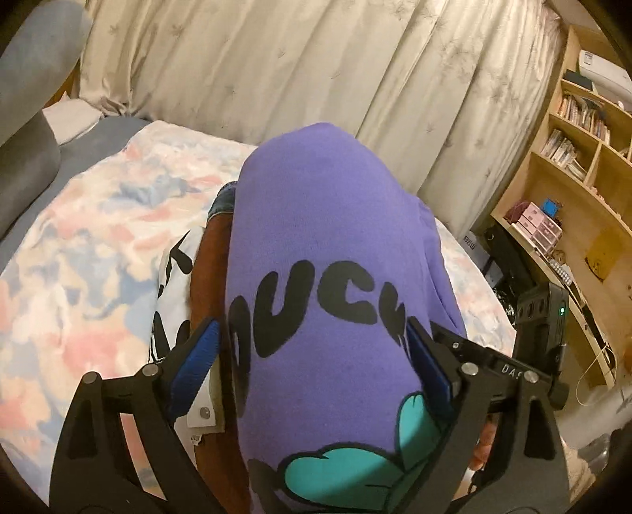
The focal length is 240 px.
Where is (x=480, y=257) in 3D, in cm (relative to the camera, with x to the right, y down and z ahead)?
(104.2, 4.6, 123.2)

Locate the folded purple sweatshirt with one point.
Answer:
[316,245]

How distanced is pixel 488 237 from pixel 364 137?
0.943 m

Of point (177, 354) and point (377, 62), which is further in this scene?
point (377, 62)

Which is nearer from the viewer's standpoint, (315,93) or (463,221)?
(315,93)

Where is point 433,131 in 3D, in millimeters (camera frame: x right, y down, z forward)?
(642, -623, 1051)

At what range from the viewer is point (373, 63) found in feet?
2.699

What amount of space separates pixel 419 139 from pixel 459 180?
338 millimetres

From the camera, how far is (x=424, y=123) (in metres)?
1.026

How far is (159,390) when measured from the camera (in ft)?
0.205

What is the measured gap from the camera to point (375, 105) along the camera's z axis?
96.2 cm

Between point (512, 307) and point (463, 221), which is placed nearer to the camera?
point (512, 307)

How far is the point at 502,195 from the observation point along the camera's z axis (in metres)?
1.166

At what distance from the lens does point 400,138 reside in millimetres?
1081

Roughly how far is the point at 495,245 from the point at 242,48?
1641 mm

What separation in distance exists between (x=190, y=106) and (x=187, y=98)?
0.041 m

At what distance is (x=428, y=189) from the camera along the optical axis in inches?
50.21

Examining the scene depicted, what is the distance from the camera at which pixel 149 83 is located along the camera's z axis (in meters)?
0.713
